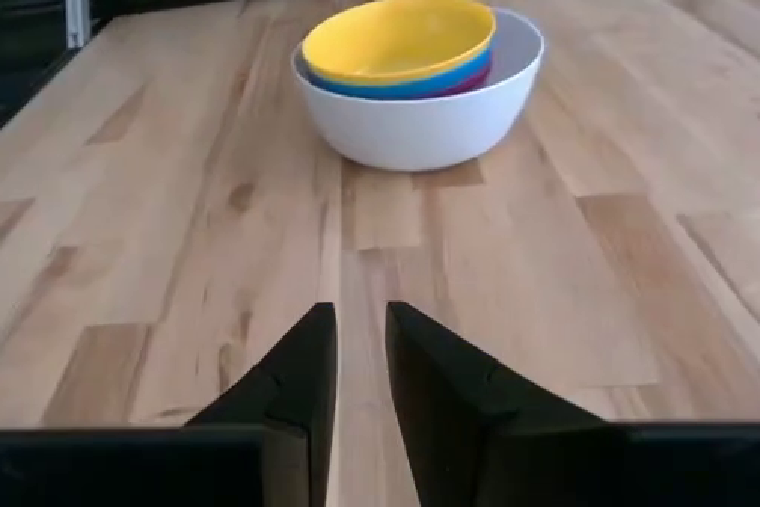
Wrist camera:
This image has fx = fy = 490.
the white bowl near 395,135 camera range (cm)	28.5
the white bowl near 395,135 left/right of gripper	right
hand move to the blue bowl near 425,86 (cm; use signs: + is right and up and forward)	(5.2, 3.9, 18.9)
end effector line-up move for the yellow bowl near 403,38 (cm; use signs: + is right and up)	(5.4, 6.6)
Own-frame vertical end effector shift toward the white bowl near 395,135	up
the yellow bowl near 403,38 forward offset from the fingertips along the tool axis (cm)	28.9
